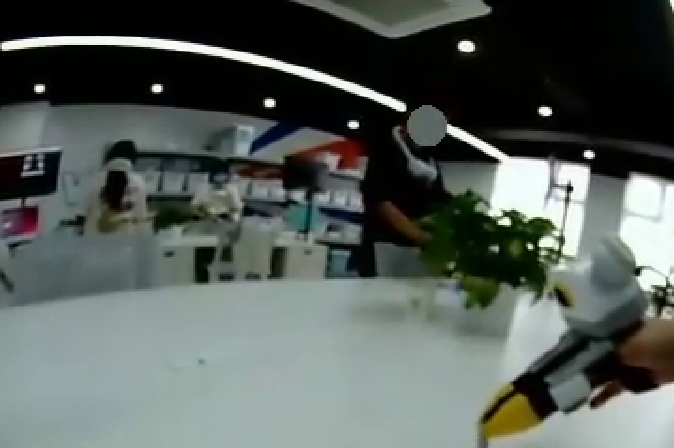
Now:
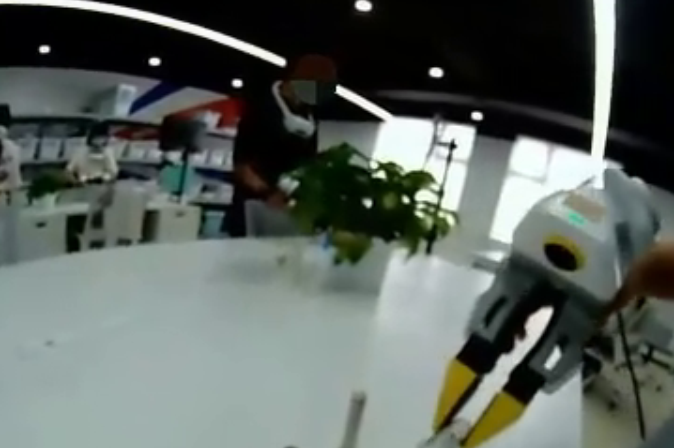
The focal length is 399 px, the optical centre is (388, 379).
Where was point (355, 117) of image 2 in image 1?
[471, 157]
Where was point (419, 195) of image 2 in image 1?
[542, 242]
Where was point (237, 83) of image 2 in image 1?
[353, 125]
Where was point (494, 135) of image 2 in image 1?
[608, 174]
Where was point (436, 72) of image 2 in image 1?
[545, 111]
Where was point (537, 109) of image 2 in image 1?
[646, 145]
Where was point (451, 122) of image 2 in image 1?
[566, 162]
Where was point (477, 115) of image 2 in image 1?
[590, 154]
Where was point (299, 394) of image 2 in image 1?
[437, 424]
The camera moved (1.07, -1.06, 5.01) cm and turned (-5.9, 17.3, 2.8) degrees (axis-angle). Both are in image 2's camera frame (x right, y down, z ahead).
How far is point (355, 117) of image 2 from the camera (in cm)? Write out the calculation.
In image 1: (471, 157)
Lens distortion: too large to triangulate
Depth by eye ≈ 491.6 cm
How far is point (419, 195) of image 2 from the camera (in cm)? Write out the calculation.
In image 1: (542, 242)
Lens distortion: too large to triangulate
Depth by eye ≈ 80.0 cm
